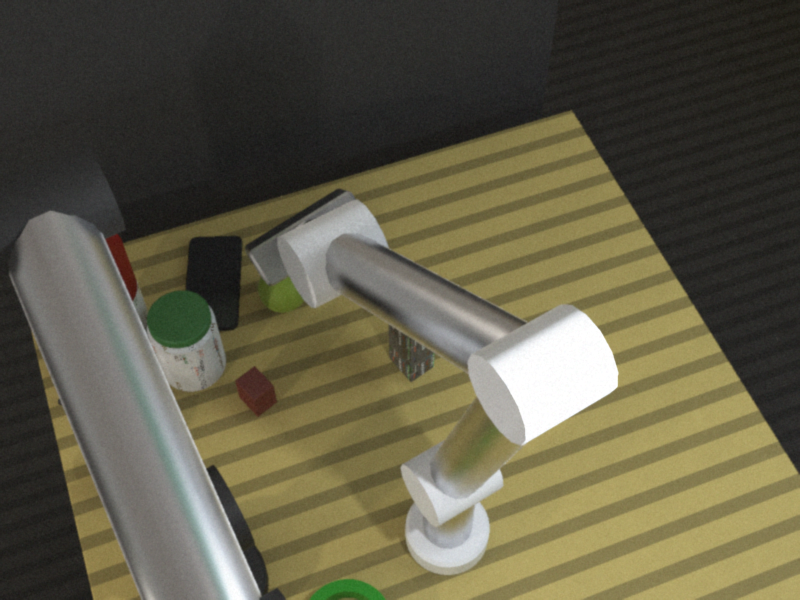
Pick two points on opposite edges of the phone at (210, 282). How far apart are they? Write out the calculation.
Physical size ≈ 7.5 cm
Edges: (186, 281), (239, 284)
Apparent size = √((239 − 186)² + (284 − 281)²) = 53 px
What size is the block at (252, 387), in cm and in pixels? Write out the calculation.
Physical size ≈ 5.5 cm
Edges: (242, 376), (270, 406)
Apparent size = √((270 − 242)² + (406 − 376)²) = 41 px
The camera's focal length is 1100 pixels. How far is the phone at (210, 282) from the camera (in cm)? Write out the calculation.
Distance from the camera = focal length × physical size ÷ apparent size = 1100 × 7.5 ÷ 53 = 155.7 cm
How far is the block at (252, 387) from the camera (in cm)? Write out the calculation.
Distance from the camera = focal length × physical size ÷ apparent size = 1100 × 5.5 ÷ 41 = 147.6 cm
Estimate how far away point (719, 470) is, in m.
1.391
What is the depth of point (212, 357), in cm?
141.2
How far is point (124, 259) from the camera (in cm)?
129.8
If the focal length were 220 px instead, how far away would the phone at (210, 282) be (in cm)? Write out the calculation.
Distance from the camera = focal length × physical size ÷ apparent size = 220 × 7.5 ÷ 53 = 31.1 cm
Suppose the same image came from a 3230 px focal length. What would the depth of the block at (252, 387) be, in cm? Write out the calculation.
Distance from the camera = focal length × physical size ÷ apparent size = 3230 × 5.5 ÷ 41 = 433.3 cm
